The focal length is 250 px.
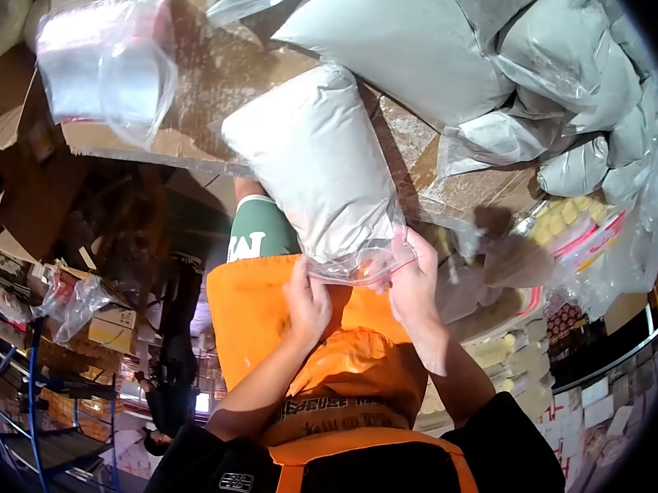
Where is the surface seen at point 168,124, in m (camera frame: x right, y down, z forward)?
(-0.201, -0.153, 0.244)

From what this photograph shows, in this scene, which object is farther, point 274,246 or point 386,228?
point 274,246

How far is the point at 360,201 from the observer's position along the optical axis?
27.2 centimetres

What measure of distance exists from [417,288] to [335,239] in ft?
0.381

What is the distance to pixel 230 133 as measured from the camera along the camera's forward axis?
24.5 cm

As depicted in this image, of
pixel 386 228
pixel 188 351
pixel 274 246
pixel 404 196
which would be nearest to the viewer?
pixel 386 228

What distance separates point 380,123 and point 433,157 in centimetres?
10.8

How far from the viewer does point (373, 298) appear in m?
0.410

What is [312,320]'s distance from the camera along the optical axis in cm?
35.2

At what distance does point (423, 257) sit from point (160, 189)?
1.326 m

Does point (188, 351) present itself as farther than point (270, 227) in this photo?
Yes

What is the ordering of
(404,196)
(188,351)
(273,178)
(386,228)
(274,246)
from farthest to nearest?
(188,351) > (274,246) > (404,196) > (386,228) > (273,178)

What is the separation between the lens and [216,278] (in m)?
0.438

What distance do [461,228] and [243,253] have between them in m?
0.454

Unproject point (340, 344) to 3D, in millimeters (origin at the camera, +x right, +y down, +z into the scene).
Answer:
(21, 157, 384)

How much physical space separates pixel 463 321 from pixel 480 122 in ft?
2.865

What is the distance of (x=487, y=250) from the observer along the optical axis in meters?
0.628

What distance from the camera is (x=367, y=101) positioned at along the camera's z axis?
262 millimetres

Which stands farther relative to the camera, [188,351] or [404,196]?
[188,351]

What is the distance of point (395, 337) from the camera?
0.428m

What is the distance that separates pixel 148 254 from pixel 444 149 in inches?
63.62

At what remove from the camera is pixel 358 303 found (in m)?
0.411

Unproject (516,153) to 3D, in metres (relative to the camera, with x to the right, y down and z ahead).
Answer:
(0.266, -0.124, 0.264)
